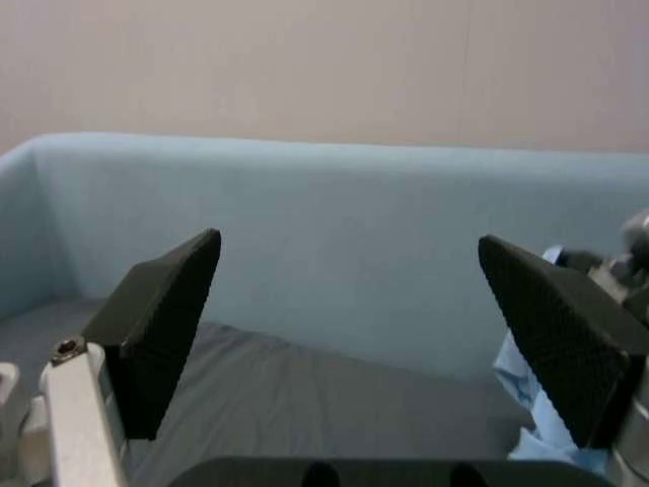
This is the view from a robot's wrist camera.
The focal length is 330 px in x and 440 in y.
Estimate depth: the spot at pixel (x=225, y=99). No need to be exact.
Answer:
57 cm
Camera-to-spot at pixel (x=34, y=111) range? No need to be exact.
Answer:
70 cm
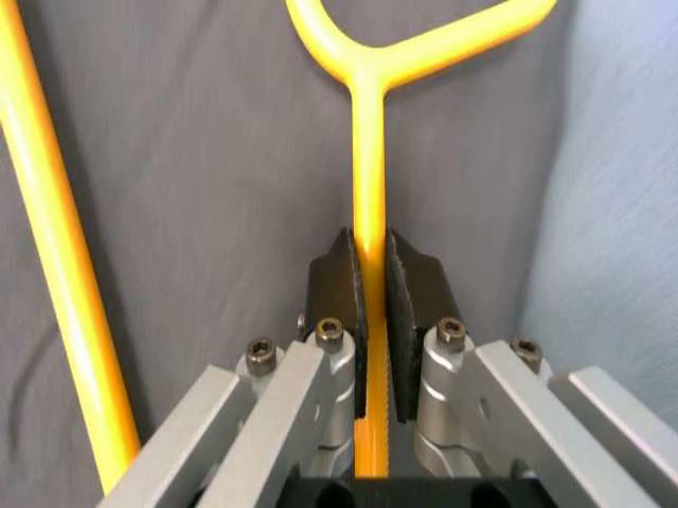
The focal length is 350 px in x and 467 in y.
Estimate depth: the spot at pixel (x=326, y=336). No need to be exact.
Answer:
9 cm
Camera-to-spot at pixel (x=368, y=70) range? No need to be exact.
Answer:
13 cm
